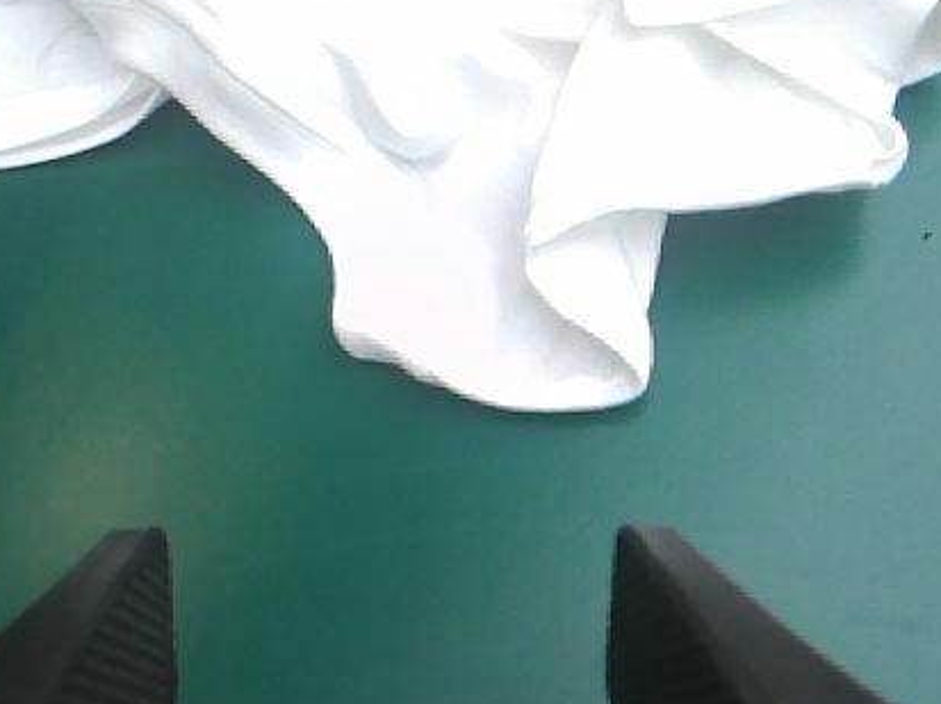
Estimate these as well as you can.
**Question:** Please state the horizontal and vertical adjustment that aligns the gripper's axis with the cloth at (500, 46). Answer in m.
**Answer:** Right: 0.035 m; up: 0.032 m

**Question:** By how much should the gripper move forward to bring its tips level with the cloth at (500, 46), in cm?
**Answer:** Roughly 21.7 cm

